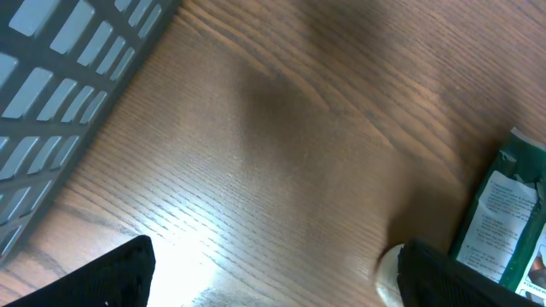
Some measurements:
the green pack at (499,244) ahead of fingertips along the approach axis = 0.129 m
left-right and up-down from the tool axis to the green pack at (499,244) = 0.217 m to the right and 0.123 m down
